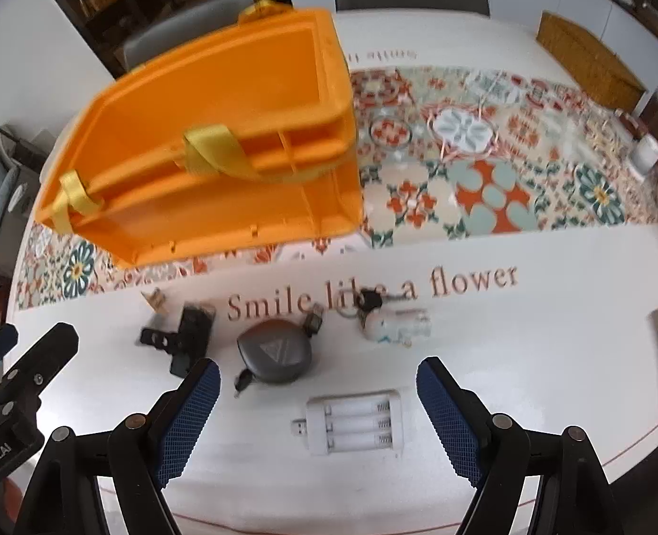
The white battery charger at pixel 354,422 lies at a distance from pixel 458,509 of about 134mm.
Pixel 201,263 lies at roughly 285mm from the camera.
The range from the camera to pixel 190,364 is 230mm.
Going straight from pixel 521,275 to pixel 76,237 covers 609mm.
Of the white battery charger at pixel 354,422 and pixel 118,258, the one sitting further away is pixel 118,258.
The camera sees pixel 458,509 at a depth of 171mm.
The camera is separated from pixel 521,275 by 236mm.
